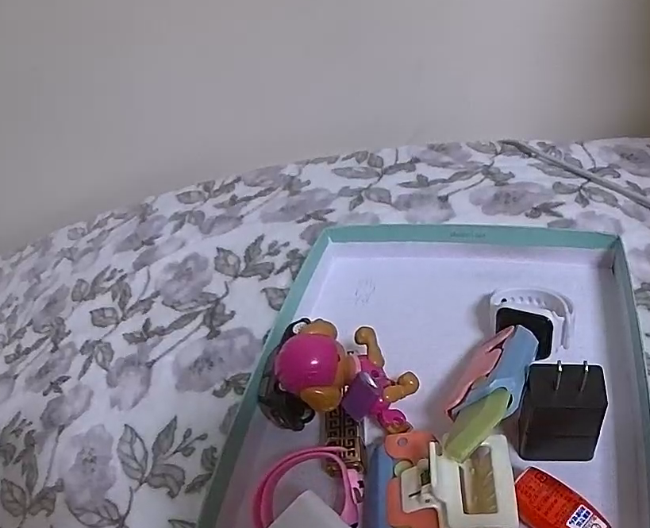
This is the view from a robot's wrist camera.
Looking at this photo, what's the depth of the spot at (x=532, y=497)? I need it in m. Round it.
~0.19 m.

Give the depth of the spot at (x=94, y=198) relative to the camera. I need it in m. Round it.
~0.70 m.

Tell me the distance from the camera to the spot at (x=51, y=504). I need it in m. Round it.
~0.31 m.

Depth to the spot at (x=411, y=364), please. I need it in m. Round it.
~0.30 m.

I'd like the distance from the camera to the spot at (x=335, y=399). I need it in m. Round it.
~0.25 m.

Next, the distance between the spot at (x=532, y=497) and the spot at (x=335, y=399). I need it in m. Round it.
~0.11 m.

Tell me the distance between the spot at (x=69, y=391) and the spot at (x=411, y=364). I need it in m. Round it.
~0.31 m.

What distance separates the spot at (x=69, y=391) from the camera? I need it in m. Round it.
~0.40 m.

